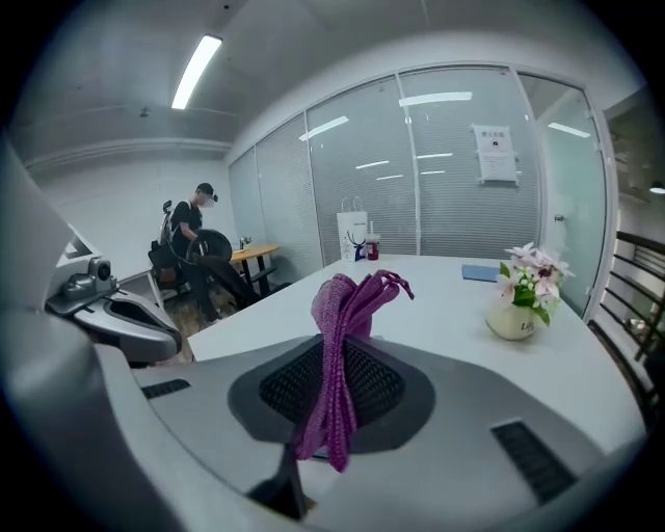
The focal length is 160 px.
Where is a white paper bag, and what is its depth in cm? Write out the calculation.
Position in the image: (351, 222)
Edge pixels: (338, 229), (366, 229)
Span in the image = 366 − 338 = 28 px
Real span ≈ 16.3 cm
Distance = focal length × real span ÷ span in the image = 160 × 16.3 ÷ 28 = 93.1 cm
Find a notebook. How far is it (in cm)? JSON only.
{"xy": [472, 272], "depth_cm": 52.7}
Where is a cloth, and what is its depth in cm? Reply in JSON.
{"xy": [345, 306], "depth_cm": 11.0}
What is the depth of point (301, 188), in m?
1.88
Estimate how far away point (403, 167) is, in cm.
121.0
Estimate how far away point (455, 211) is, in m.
1.07
